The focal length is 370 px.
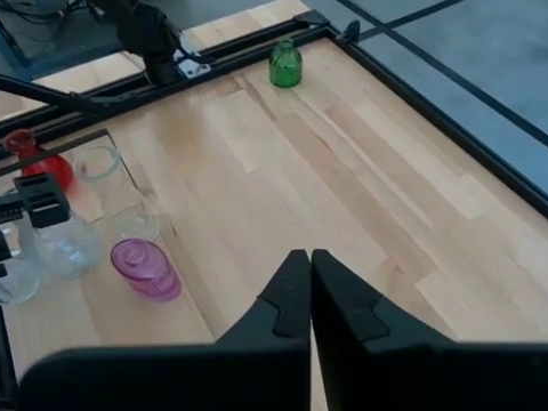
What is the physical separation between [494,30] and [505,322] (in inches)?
99.15

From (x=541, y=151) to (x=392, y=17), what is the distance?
130.9cm

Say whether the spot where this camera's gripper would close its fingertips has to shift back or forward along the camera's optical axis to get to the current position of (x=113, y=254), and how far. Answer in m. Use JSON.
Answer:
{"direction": "forward", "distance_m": 0.292}

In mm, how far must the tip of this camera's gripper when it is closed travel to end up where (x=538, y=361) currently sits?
76

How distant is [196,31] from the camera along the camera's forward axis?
846 mm

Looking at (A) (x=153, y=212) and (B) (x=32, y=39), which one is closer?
(A) (x=153, y=212)

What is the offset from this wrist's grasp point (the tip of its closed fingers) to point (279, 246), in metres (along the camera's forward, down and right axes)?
(0.419, 0.039, -0.004)

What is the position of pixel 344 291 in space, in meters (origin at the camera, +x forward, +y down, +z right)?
(0.077, 0.018, 0.015)

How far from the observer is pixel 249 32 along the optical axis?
834 millimetres

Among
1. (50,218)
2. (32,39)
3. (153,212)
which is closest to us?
(50,218)

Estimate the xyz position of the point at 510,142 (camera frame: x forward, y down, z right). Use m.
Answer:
(1.783, -0.310, 1.159)

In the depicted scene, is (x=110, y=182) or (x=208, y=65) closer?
(x=110, y=182)

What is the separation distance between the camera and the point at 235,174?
605mm

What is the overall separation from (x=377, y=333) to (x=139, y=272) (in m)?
0.37

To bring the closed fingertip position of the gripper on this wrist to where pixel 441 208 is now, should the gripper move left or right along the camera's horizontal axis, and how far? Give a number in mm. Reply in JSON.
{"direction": "right", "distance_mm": 241}

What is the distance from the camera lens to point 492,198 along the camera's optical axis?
563mm

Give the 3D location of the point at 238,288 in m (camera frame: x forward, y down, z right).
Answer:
(0.494, 0.110, -0.048)

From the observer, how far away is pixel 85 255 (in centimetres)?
44.7

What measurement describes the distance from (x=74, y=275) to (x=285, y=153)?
36.1cm

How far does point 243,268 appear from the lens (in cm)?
51.0

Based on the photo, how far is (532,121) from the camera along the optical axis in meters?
1.86

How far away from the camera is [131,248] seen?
15.73 inches

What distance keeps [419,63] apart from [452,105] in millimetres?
383

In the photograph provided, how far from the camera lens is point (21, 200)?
0.32 m

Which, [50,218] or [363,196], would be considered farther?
[363,196]

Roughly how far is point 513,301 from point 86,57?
2121 millimetres

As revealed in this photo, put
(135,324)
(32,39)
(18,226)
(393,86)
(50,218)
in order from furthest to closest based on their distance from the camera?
(32,39)
(393,86)
(135,324)
(18,226)
(50,218)
